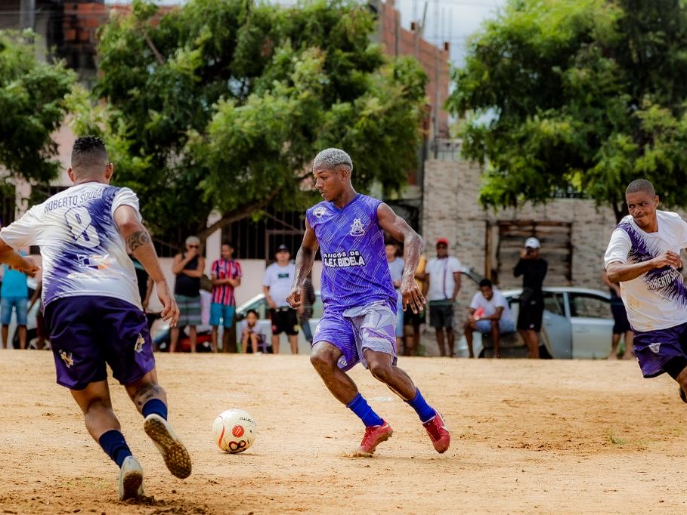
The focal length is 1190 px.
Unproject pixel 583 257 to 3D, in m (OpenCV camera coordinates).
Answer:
(5.97, 0.01, 29.36)

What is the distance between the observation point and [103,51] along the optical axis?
81.5 ft

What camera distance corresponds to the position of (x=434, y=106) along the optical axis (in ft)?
115

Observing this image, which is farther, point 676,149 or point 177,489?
point 676,149

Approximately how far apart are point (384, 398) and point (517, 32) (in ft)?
39.4

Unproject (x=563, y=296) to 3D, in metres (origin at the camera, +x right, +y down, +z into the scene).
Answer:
(3.88, 0.69, 20.88)

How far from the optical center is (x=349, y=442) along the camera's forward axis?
8.97 meters

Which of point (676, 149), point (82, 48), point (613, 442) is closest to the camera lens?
point (613, 442)

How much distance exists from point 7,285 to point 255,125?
254 inches

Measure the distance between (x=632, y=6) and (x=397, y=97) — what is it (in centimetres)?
488

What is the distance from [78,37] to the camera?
32.0 metres

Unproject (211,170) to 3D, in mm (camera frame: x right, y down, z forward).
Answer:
(-2598, -1715, 23310)

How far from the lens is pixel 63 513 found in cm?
573

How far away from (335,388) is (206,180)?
1590 cm

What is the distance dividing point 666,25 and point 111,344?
59.6ft

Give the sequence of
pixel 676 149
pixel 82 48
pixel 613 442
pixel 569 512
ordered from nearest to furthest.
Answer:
pixel 569 512, pixel 613 442, pixel 676 149, pixel 82 48

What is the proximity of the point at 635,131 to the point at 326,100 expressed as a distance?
6223mm

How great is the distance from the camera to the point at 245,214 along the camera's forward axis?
994 inches

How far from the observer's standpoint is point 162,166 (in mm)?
25151

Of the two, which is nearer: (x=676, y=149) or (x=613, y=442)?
(x=613, y=442)

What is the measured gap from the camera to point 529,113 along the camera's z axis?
22355mm

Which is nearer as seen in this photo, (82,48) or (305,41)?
(305,41)

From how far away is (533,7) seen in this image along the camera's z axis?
2254 cm
